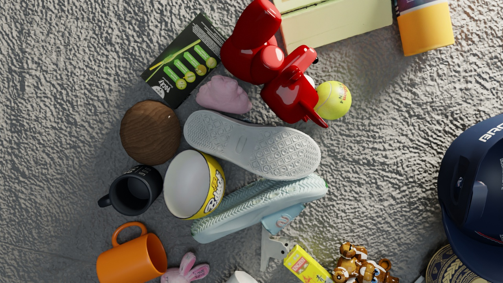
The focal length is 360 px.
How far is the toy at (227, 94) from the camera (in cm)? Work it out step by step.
Edge pixels: (196, 94), (252, 107)
Physical size across the view ≈ 9.5 cm
Size in the image = √((252 − 196)² + (107 − 94)²) = 57 px
Depth = focal length × physical size / size in the image = 360 × 9.5 / 57 = 60.0 cm
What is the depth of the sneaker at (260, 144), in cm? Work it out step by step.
Edge pixels: (183, 131), (320, 161)
Physical size across the view ≈ 23.7 cm
Size in the image = √((320 − 183)² + (161 − 131)²) = 140 px
Depth = focal length × physical size / size in the image = 360 × 23.7 / 140 = 60.9 cm
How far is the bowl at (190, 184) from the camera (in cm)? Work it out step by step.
Edge pixels: (192, 149), (192, 219)
Physical size across the view ≈ 12.1 cm
Size in the image = 219 − 149 = 70 px
Depth = focal length × physical size / size in the image = 360 × 12.1 / 70 = 62.2 cm
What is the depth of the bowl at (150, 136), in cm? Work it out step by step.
Edge pixels: (150, 99), (150, 165)
Physical size across the view ≈ 11.3 cm
Size in the image = 165 − 99 = 66 px
Depth = focal length × physical size / size in the image = 360 × 11.3 / 66 = 61.6 cm
